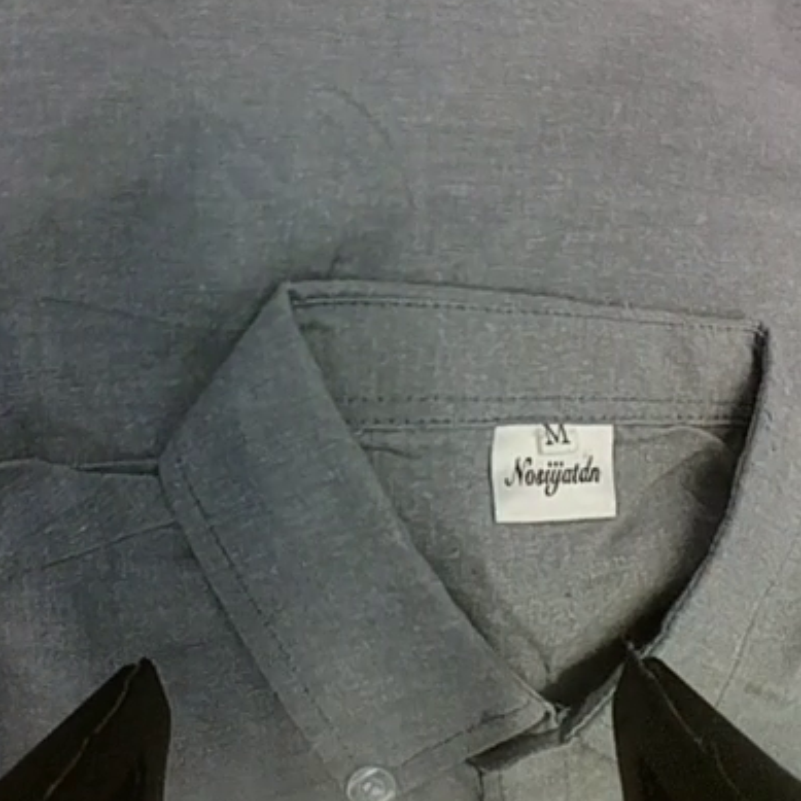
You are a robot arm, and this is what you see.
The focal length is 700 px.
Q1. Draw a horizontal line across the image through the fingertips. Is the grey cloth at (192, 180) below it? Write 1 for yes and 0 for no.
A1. 0

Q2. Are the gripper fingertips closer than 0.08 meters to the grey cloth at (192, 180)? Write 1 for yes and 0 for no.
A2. 0

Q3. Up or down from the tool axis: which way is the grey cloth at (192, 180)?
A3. up

